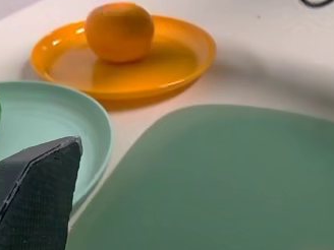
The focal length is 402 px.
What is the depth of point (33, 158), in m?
0.078
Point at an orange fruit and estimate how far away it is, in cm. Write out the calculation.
Pixel: (120, 30)
Edge pixels: (85, 32), (154, 32)
Span in the image = 154 − 85 = 69 px
True span ≈ 7.2 cm
Distance = focal length × true span ÷ span in the image = 402 × 7.2 ÷ 69 = 41.9 cm
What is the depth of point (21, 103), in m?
0.361
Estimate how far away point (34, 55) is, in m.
0.415
